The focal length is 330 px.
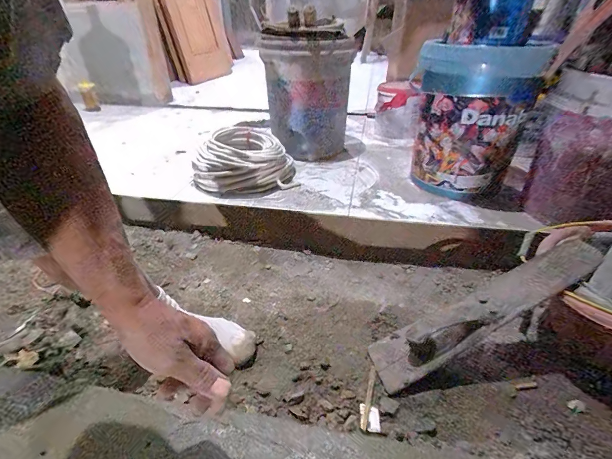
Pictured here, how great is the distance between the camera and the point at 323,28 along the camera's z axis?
3.313 feet

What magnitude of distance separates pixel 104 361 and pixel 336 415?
477 mm

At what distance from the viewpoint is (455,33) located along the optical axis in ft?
2.824

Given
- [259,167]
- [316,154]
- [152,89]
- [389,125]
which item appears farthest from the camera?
[152,89]

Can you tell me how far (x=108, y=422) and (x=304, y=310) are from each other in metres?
0.431

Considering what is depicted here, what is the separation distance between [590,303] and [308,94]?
955mm

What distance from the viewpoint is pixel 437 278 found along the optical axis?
2.882 feet

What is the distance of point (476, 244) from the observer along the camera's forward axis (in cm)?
84.8

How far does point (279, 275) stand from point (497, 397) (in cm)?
54.2

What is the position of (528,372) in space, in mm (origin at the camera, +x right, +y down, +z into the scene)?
(438, 282, 657)

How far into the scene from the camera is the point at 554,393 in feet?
1.995

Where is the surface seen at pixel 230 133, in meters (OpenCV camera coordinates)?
(-0.257, -0.329, 1.140)

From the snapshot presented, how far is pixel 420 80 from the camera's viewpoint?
1.088 m

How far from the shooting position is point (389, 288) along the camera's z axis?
0.841m

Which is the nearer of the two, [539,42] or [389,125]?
[539,42]

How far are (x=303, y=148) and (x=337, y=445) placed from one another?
97.1 cm

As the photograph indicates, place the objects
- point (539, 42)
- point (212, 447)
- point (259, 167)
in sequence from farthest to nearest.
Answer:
1. point (259, 167)
2. point (539, 42)
3. point (212, 447)

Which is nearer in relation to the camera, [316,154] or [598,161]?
[598,161]

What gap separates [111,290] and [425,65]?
41.59 inches

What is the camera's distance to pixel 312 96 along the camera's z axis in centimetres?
115.7

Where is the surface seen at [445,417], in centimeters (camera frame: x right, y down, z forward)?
(23.9, 32.2, 57.0)

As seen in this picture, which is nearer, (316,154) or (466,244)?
(466,244)

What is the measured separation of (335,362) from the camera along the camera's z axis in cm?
67.4
